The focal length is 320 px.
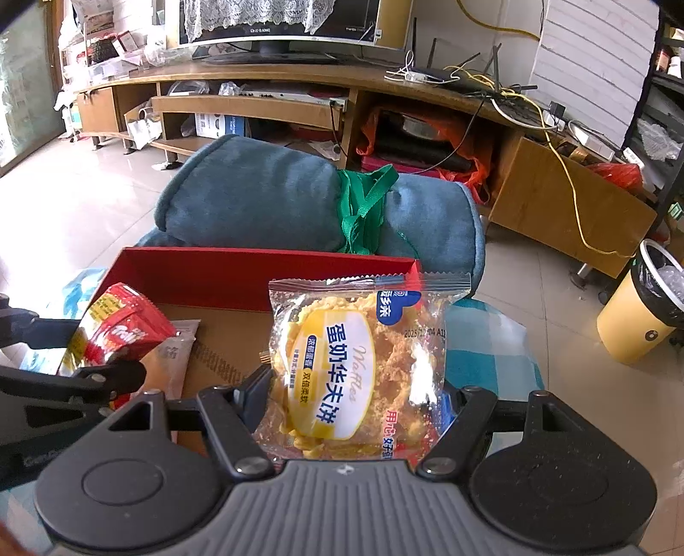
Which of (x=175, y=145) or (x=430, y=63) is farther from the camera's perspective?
(x=175, y=145)

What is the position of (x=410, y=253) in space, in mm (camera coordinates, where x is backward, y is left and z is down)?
(-311, -64, -44)

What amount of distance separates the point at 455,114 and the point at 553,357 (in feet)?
2.071

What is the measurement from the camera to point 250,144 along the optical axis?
347 mm

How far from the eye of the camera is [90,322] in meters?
0.141

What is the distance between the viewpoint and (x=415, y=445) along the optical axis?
102mm

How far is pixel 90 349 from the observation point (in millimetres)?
131

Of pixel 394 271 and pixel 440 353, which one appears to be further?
pixel 394 271

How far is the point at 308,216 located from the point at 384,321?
0.210 m

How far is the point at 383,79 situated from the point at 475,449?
2.549 ft

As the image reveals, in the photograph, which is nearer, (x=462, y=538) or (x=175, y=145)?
(x=462, y=538)

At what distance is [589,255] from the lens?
2.067ft

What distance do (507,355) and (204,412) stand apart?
0.938ft

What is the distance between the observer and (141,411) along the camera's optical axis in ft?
0.231

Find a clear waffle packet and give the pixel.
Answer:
(354,363)

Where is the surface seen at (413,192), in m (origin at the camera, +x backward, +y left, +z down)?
(-0.354, -0.079, -0.123)

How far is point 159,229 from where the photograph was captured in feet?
0.890

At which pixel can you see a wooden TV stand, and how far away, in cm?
(299,94), 65.8 cm

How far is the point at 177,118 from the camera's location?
86.8cm
